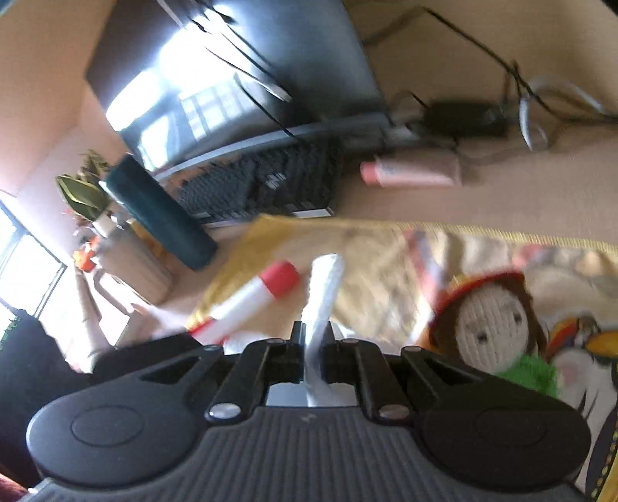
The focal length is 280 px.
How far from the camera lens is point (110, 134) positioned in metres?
0.867

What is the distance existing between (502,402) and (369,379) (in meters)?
0.035

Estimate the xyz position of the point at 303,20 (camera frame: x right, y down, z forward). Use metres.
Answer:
(-0.005, -0.234, 0.210)

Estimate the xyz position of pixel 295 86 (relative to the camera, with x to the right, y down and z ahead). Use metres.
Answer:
(-0.014, -0.195, 0.283)

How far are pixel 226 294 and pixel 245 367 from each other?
0.308 metres

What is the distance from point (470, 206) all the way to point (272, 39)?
0.909ft

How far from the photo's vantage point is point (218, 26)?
25.0 cm

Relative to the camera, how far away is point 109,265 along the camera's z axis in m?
0.371

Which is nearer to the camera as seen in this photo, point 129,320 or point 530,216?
point 530,216

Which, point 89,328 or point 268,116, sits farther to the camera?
point 89,328

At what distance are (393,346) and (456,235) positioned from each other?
0.122 m

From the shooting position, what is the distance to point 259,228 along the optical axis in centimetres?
40.4

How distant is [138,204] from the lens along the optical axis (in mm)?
349

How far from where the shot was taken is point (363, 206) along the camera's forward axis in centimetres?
33.9

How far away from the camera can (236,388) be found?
6.2 centimetres

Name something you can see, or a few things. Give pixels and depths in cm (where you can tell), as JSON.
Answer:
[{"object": "white container", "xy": [247, 305], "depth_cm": 30.0}, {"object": "wipe", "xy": [323, 294]}, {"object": "dark green cylinder", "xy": [162, 216], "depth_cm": 37.9}]

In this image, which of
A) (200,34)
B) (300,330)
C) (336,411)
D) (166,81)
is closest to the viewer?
(336,411)

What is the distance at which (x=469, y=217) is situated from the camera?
0.252 metres
